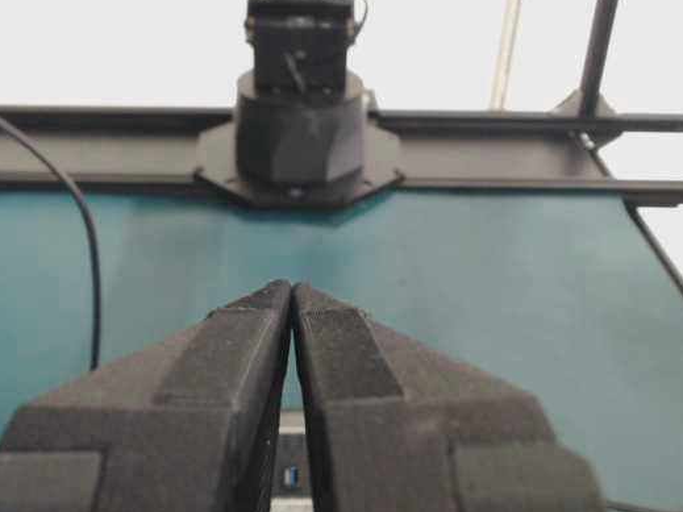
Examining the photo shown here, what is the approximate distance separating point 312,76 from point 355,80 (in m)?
0.058

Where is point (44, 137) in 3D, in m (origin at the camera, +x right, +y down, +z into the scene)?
(-0.306, -0.122, 0.854)

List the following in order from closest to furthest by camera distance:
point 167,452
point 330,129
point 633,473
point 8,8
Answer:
point 167,452 < point 633,473 < point 330,129 < point 8,8

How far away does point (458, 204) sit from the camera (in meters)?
0.777

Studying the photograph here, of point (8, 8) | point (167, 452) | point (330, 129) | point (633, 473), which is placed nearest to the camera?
point (167, 452)

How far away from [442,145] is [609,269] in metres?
0.258

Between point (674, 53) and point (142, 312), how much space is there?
2.739 ft

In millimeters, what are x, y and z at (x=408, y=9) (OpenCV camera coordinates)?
(90, -330, 1125)

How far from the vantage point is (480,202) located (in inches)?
30.96

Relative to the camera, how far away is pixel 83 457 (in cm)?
6.0

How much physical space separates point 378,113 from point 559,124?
20.3cm

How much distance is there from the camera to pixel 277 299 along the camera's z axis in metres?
0.116

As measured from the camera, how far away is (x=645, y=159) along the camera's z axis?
0.911 metres

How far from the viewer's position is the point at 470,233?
0.733m

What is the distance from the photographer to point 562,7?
1.126 meters

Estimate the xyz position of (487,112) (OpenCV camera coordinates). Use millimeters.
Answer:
(162, -159, 934)

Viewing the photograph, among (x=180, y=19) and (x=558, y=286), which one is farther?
(x=180, y=19)

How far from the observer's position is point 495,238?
2.384 ft

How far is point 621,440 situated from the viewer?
0.525 metres

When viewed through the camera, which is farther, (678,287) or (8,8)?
(8,8)

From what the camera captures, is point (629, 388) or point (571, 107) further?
point (571, 107)

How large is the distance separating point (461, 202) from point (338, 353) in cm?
71.0

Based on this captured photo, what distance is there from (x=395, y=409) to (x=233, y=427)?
0.043ft
